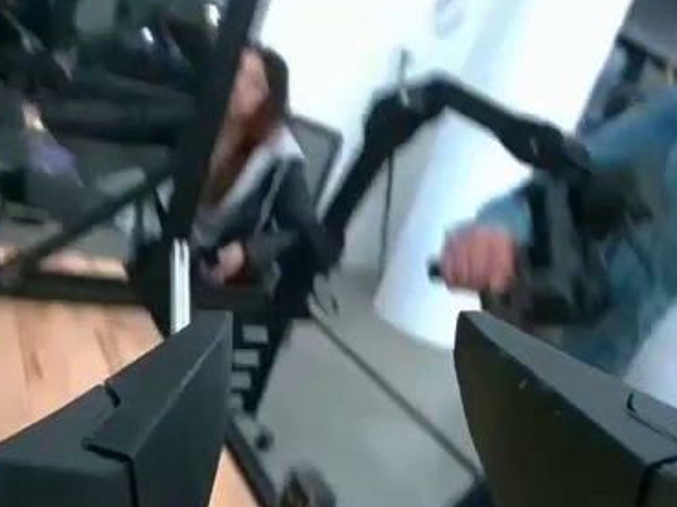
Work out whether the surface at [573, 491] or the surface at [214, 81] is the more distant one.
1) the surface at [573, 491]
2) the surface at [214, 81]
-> 2)
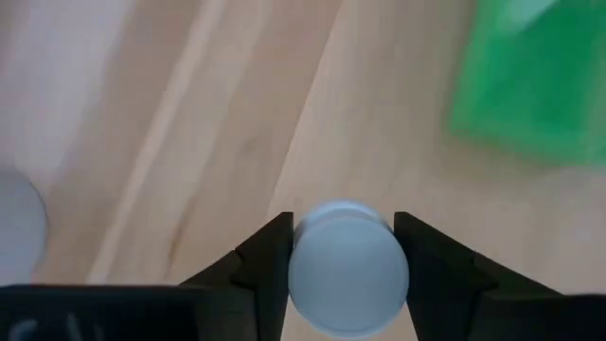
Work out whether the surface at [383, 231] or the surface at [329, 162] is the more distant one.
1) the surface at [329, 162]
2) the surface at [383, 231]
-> 1)
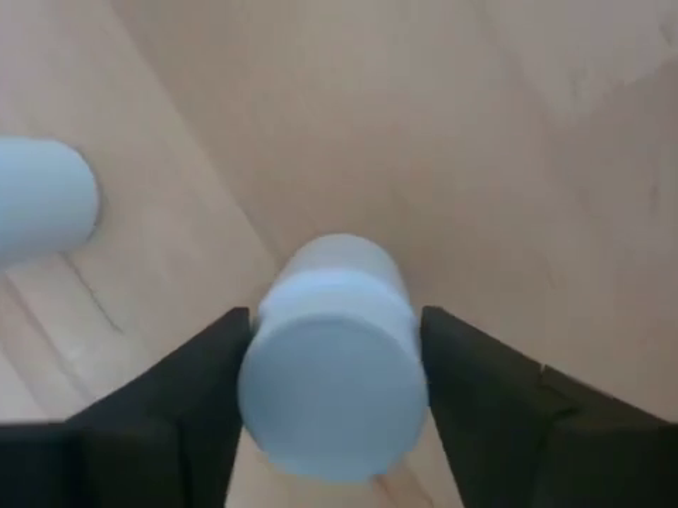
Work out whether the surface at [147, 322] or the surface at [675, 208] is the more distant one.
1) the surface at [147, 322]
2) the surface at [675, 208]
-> 1)
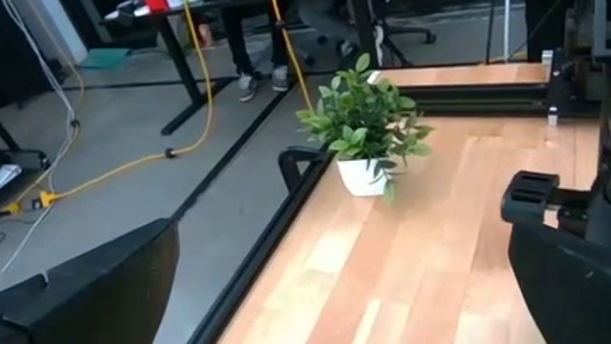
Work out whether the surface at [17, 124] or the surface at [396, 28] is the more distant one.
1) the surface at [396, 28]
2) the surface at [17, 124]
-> 2)
